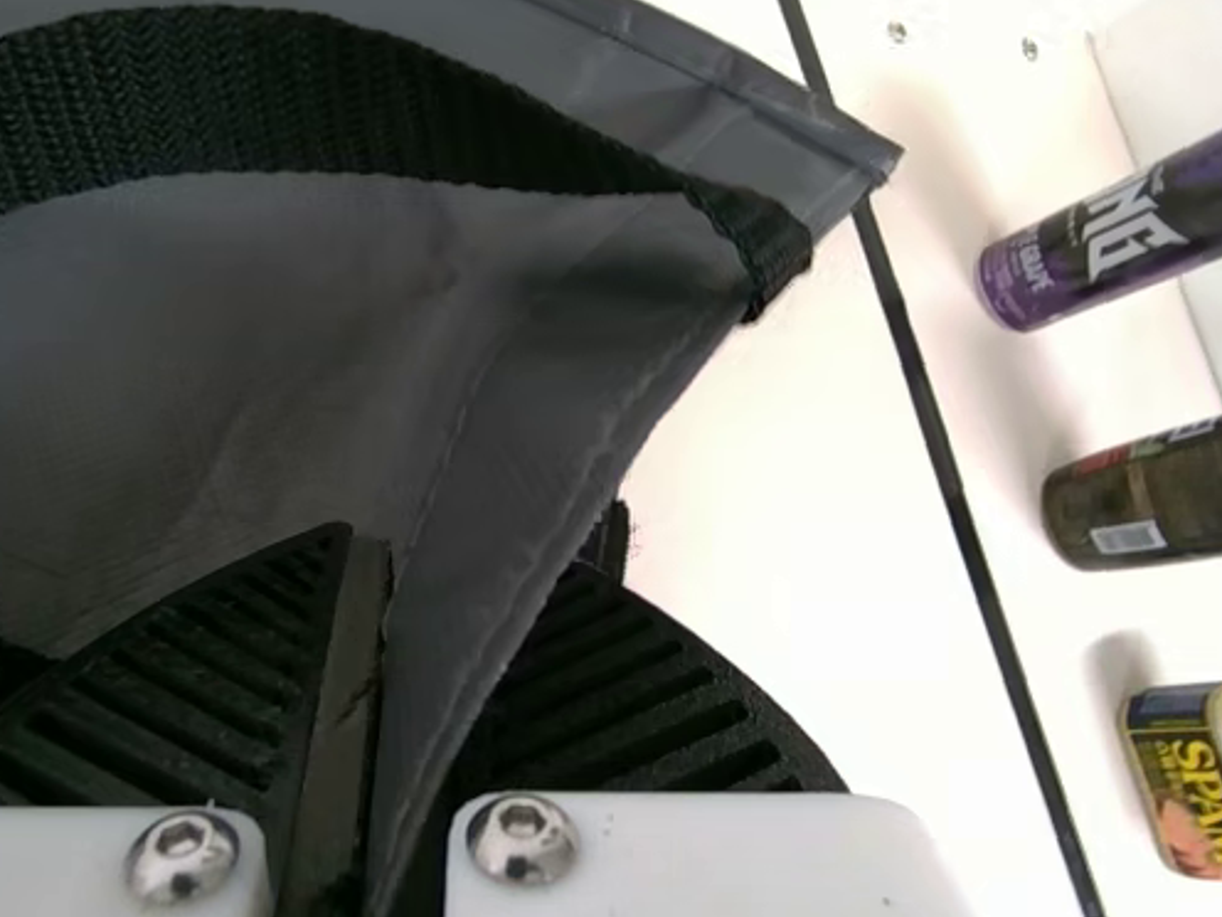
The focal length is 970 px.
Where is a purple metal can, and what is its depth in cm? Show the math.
Pixel: (1122, 223)
Edge pixels: (1112, 185), (1161, 282)
Size in pixels = sqrt((1161 - 1112)^2 + (282 - 185)^2) = 109 px
True size ≈ 5.5 cm
Distance from the camera = focal length * true size / size in pixels = 970 * 5.5 / 109 = 48.9 cm
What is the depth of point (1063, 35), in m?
0.665
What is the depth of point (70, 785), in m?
0.082
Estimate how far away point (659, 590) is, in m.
0.397
